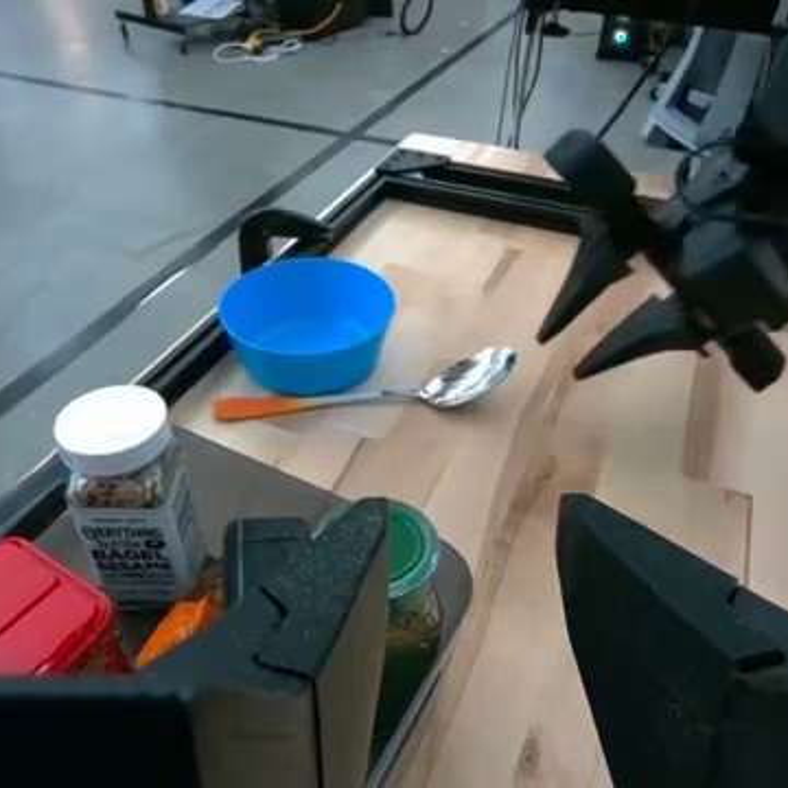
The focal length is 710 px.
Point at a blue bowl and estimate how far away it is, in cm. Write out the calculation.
Location: (307, 307)
Opposite edges: (224, 327), (386, 327)
Apparent size = 386 - 224 = 162 px
Physical size ≈ 11.2 cm
Depth = focal length * physical size / apparent size = 710 * 11.2 / 162 = 49.1 cm
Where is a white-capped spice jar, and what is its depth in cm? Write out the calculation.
Location: (119, 447)
Opposite edges: (71, 511), (186, 485)
Apparent size = sqrt((186 - 71)^2 + (511 - 485)^2) = 118 px
Physical size ≈ 4.7 cm
Depth = focal length * physical size / apparent size = 710 * 4.7 / 118 = 28.3 cm
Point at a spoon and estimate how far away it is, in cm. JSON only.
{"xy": [473, 375], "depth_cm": 48.6}
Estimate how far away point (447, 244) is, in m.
0.647
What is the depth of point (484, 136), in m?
3.277
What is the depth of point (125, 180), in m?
2.870
